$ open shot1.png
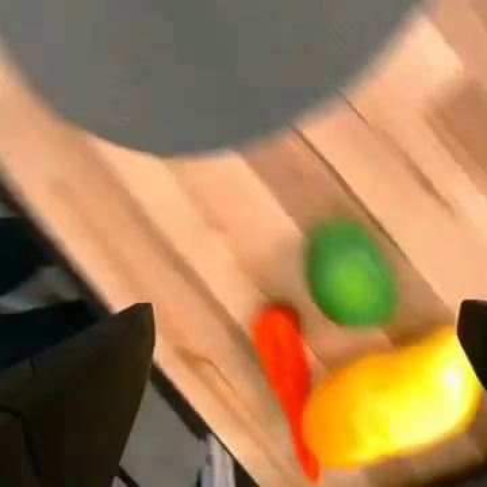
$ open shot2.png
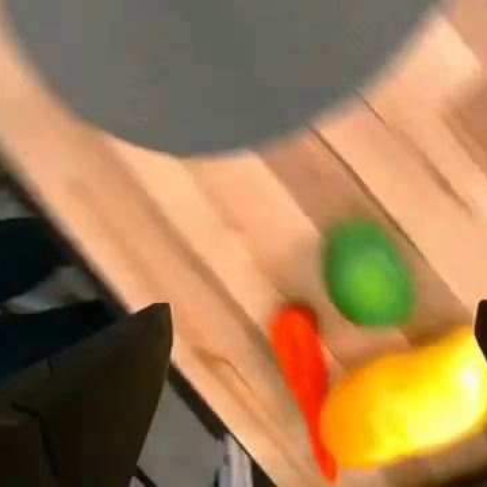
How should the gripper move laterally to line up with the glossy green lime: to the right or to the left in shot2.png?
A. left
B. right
B
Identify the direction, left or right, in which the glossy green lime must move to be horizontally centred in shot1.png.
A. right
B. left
B
